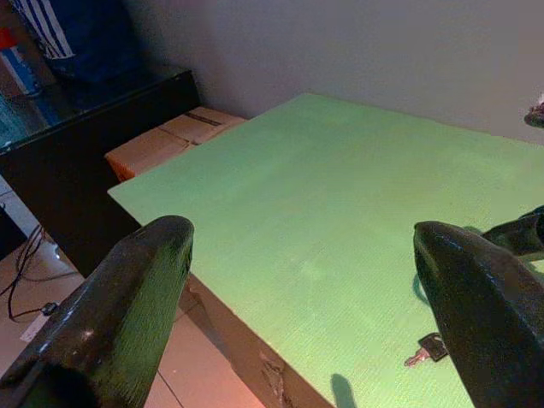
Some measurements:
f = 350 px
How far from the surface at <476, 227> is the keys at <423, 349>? Estimated: 16.9 cm.
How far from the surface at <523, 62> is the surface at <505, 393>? Estimated: 51.7 cm.
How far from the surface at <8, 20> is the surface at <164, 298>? Estimated: 117.0 cm.
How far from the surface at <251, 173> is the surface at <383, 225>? Estimated: 20.8 cm.
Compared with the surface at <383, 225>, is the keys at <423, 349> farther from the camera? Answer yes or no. No
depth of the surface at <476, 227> The camera is 37.7 cm from the surface at <476, 227>.
